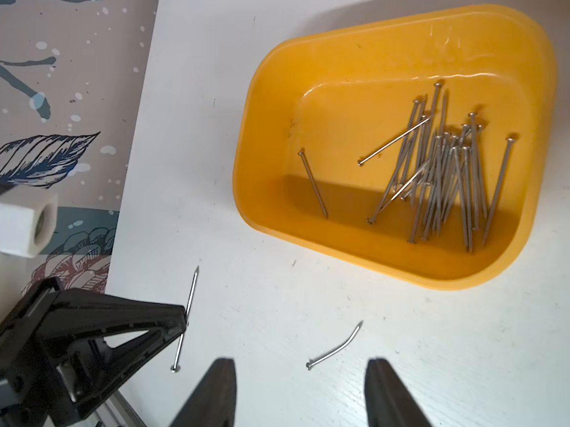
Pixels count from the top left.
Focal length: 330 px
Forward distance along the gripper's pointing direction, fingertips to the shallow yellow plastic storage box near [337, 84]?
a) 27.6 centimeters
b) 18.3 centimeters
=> a
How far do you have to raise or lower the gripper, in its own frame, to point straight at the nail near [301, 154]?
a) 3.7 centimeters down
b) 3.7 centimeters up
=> a
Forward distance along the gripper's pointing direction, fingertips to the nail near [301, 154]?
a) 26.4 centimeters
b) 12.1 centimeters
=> a
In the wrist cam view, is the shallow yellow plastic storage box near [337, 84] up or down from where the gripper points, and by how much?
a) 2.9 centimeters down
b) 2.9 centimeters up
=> b
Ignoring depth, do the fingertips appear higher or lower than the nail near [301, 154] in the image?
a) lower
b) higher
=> a
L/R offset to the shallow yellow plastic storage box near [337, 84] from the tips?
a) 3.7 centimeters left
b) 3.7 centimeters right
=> b
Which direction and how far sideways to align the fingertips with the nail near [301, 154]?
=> 0.2 centimeters right
